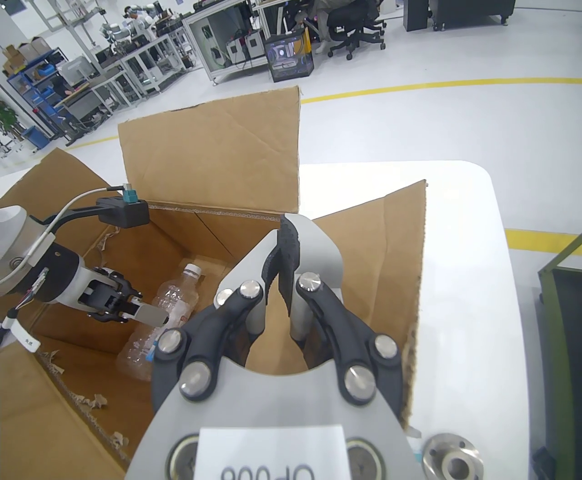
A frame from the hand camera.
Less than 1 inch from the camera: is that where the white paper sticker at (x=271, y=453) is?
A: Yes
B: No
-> B
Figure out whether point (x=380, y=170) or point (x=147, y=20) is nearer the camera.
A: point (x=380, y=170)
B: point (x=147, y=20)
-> A
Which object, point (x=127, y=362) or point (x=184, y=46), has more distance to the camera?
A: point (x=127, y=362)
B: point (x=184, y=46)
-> B
